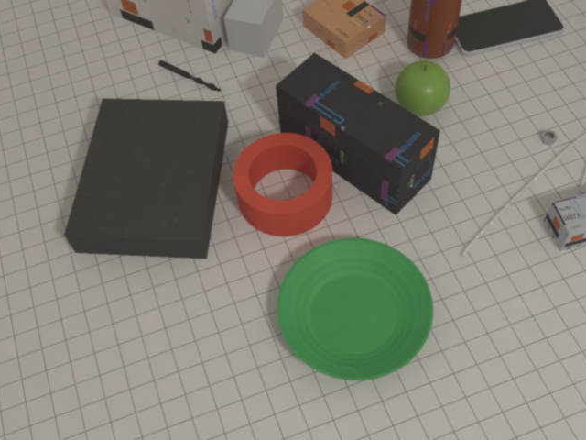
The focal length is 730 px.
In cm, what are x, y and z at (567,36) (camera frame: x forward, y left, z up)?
(95.5, -35.8, 24.0)

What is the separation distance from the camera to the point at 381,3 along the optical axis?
39.61 inches

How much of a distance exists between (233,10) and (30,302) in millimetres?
438

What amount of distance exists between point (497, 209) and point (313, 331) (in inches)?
10.03

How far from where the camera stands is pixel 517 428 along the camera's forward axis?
27.27 inches

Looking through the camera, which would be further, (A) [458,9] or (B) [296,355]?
(A) [458,9]

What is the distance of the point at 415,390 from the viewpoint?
71.7 cm

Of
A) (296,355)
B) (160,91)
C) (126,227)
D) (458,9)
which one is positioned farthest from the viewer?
(160,91)

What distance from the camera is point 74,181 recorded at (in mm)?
874

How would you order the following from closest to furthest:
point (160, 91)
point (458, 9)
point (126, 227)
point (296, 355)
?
point (296, 355) → point (126, 227) → point (458, 9) → point (160, 91)

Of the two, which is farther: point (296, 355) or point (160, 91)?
point (160, 91)

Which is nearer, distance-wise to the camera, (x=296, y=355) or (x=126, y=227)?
(x=296, y=355)

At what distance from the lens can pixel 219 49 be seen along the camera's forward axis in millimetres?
976

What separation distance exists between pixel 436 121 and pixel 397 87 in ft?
0.218

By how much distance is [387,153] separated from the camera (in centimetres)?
75.7

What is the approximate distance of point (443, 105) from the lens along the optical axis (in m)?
0.874

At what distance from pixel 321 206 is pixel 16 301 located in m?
0.351

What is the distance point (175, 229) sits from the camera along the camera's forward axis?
0.780 metres

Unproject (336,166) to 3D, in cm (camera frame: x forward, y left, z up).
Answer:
(84.4, -5.0, 6.2)

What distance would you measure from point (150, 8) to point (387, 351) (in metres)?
0.553

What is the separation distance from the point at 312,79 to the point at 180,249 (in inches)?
9.47

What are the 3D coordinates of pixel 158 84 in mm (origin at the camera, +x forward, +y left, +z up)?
(949, 176, 177)

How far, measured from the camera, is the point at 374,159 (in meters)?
0.774
